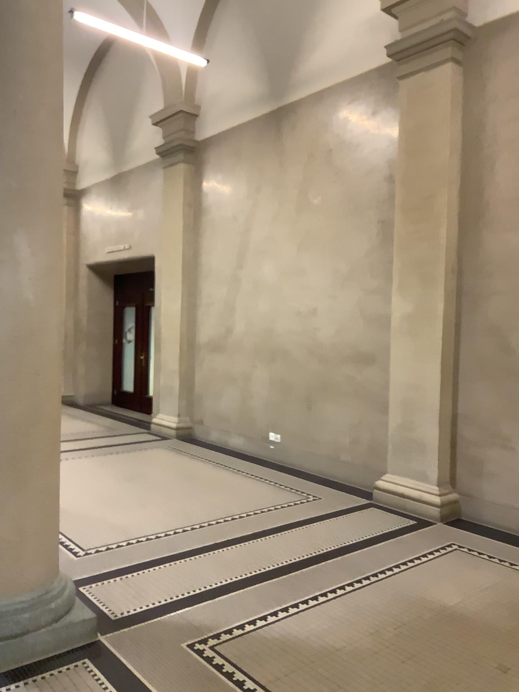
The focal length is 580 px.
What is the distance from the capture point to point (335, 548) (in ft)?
13.8

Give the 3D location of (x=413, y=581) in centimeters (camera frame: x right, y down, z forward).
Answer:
(99, 154, 370)

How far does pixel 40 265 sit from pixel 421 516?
378 centimetres

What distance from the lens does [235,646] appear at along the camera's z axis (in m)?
2.91

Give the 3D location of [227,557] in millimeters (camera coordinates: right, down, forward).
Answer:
(-216, 1502, 3996)

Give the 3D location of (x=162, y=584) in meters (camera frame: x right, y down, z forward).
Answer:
(-0.59, 1.50, 3.55)

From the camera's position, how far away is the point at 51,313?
2879 millimetres

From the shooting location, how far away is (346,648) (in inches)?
115

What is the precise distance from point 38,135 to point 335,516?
3725 millimetres

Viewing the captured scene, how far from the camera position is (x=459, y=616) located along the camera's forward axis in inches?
129

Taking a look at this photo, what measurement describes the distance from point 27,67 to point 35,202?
0.64m

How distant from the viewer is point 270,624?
312 cm

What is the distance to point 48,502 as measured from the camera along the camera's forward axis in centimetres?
293

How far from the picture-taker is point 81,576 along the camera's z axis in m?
3.63

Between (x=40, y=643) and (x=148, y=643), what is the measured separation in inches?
20.3

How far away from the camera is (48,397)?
289 centimetres
